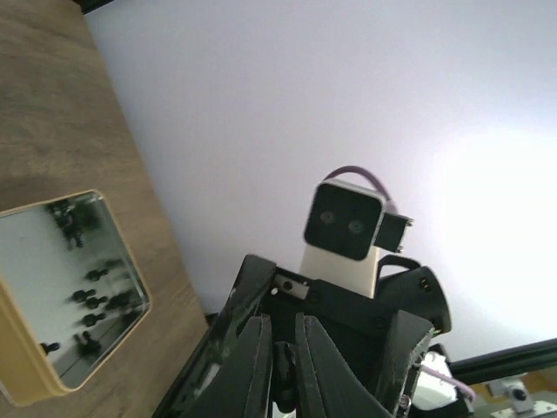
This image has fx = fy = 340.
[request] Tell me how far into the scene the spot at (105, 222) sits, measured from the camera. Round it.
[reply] The camera is separated from the spot at (105, 222) by 46 cm.
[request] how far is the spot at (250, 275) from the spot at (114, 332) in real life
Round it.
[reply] The actual distance between the spot at (114, 332) and the spot at (250, 275) is close to 35 cm.
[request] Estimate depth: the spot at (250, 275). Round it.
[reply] The depth of the spot at (250, 275) is 18 cm.
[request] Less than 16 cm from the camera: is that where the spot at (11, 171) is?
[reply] no
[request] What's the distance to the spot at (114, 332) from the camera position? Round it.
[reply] The spot at (114, 332) lies at roughly 44 cm from the camera.
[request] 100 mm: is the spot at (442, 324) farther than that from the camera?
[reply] yes
